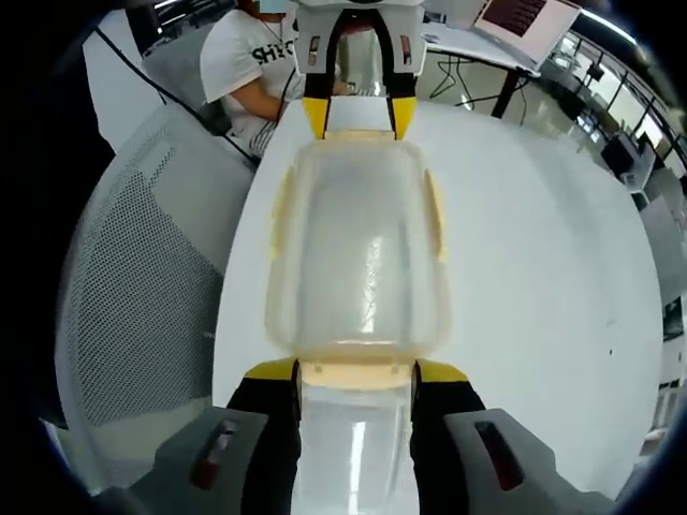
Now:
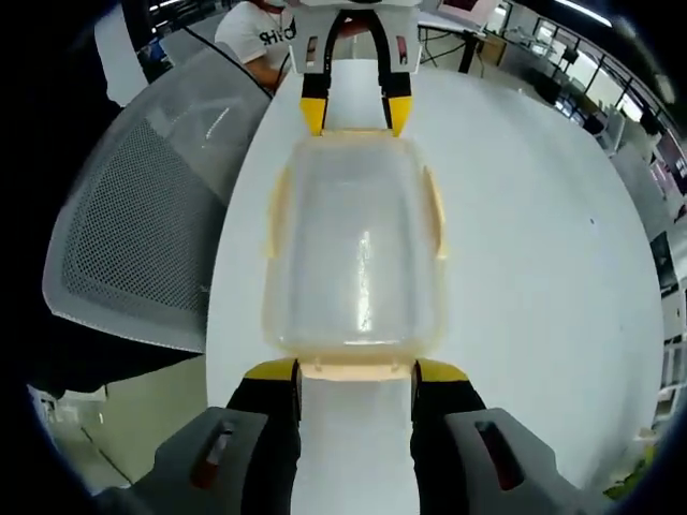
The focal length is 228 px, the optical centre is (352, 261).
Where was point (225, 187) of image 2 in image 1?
[205, 329]
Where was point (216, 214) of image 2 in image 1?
[201, 364]
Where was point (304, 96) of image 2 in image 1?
on the gripper
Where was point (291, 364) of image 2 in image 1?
on the gripper
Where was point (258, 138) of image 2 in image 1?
[232, 269]
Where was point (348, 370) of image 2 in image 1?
moved
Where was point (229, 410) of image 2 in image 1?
on the gripper
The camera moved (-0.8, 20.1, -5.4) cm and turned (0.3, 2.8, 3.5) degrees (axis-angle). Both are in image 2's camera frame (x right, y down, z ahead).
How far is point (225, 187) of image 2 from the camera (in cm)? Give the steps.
Match in image 1: (205, 329)
Lens distortion: too large to triangulate
Estimated depth ~ 27.5 cm
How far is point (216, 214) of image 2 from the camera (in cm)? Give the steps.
Match in image 1: (201, 364)
Lens distortion: too large to triangulate
Estimated depth ~ 25.7 cm
